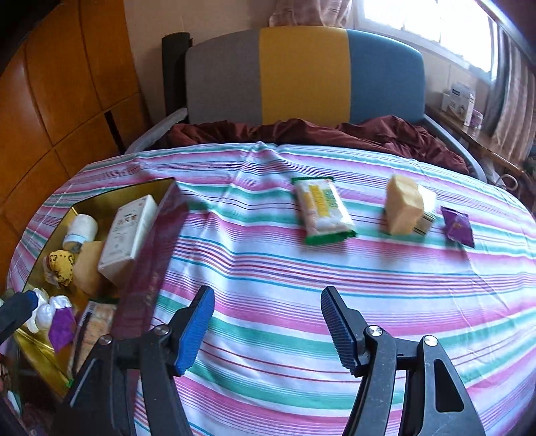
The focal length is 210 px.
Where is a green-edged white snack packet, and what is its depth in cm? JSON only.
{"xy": [322, 210], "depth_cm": 22.0}
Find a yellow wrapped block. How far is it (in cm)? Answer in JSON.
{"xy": [402, 208], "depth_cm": 18.5}
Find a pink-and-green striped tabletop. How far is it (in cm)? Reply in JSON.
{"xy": [302, 285], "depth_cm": 18.4}
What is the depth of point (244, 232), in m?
0.240
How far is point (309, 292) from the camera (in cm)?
17.8
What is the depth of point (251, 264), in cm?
20.5
